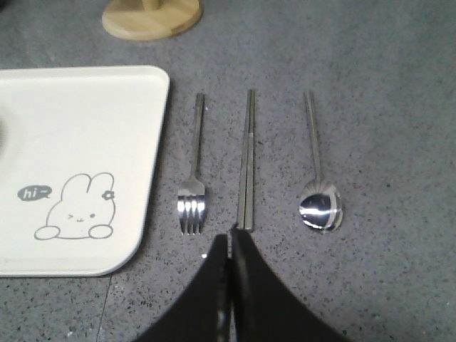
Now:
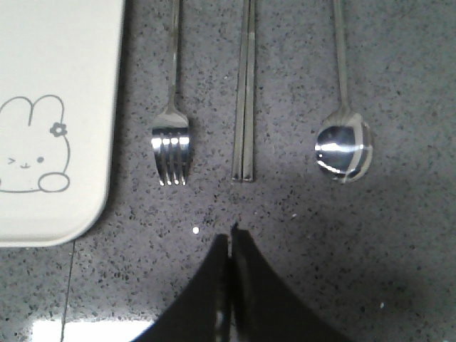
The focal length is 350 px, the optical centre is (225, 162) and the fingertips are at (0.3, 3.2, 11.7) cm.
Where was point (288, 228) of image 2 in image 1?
[281, 267]
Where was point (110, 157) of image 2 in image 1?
[145, 213]
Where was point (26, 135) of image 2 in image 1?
[84, 198]
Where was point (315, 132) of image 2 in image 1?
[300, 197]
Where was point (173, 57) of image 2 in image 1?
[195, 148]
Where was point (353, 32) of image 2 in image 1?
[323, 133]
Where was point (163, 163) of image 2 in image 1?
[184, 217]
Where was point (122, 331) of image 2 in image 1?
out of view
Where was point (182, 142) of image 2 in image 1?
[200, 202]
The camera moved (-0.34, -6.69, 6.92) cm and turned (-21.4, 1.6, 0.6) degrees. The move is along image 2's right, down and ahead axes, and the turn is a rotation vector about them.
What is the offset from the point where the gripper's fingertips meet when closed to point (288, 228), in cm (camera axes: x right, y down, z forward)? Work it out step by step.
Same point in image 1: (281, 267)
Lens distortion: small
Without the rotation = (281, 267) rotated by (21.4, -1.6, -0.6) degrees = (269, 133)
Shift in y = 133 - 228 = -95 px
Pixels from centre = 133 - 162 = -29 px
Depth = (focal length · move down - pixels from centre · move ahead) / shift = (350 · (-6.69) - (-29) · 6.92) / (-95) = (-2341.5 - (-200.68)) / (-95) = -2140.82 / (-95) = 22.5 cm
Right of the camera = (x - centre x) · depth / focal length = (288 - 225) · 22.5 / 350 = 4.0 cm
Down from the camera = (y - centre y) · depth / focal length = (228 - 162) · 22.5 / 350 = 4.2 cm
From the fingertips = (right, down, depth) - fingertips = (4.0, 4.2, 22.5) - (0.3, 3.2, 11.7) = (3.7, 1.0, 10.8) cm
Between the fingers? no
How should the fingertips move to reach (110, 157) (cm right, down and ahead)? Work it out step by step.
Same point in image 1: (145, 213)
Lens distortion: small
Without the rotation = (145, 213) rotated by (21.4, -1.6, -0.6) degrees = (133, 81)
Shift in y = 81 - 157 = -76 px
Pixels from centre = 81 - 162 = -81 px
Depth = (focal length · move down - pixels from centre · move ahead) / shift = (350 · (-6.69) - (-81) · 6.92) / (-76) = (-2341.5 - (-560.52)) / (-76) = -1780.98 / (-76) = 23.4 cm
Right of the camera = (x - centre x) · depth / focal length = (110 - 225) · 23.4 / 350 = -7.7 cm
Down from the camera = (y - centre y) · depth / focal length = (157 - 162) · 23.4 / 350 = -0.3 cm
From the fingertips = (right, down, depth) - fingertips = (-7.7, -0.3, 23.4) - (0.3, 3.2, 11.7) = (-8.0, -3.5, 11.7) cm
Between the fingers? no
